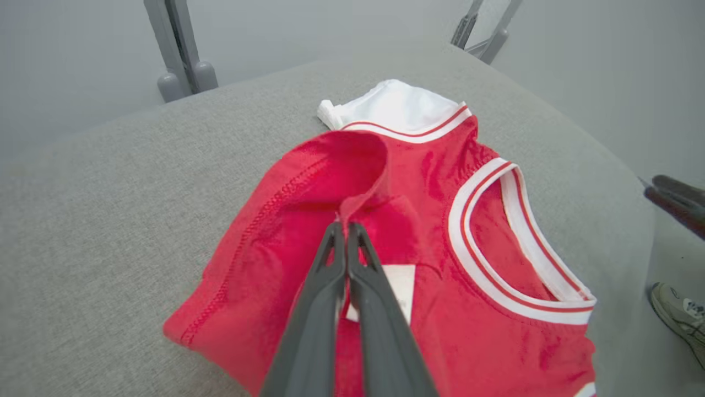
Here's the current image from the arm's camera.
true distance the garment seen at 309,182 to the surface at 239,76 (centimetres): 58.1
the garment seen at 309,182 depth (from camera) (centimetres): 14.9
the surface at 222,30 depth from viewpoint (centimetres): 51.1
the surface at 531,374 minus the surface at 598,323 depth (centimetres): -4.8
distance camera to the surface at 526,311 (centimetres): 20.5
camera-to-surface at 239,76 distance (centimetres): 60.3
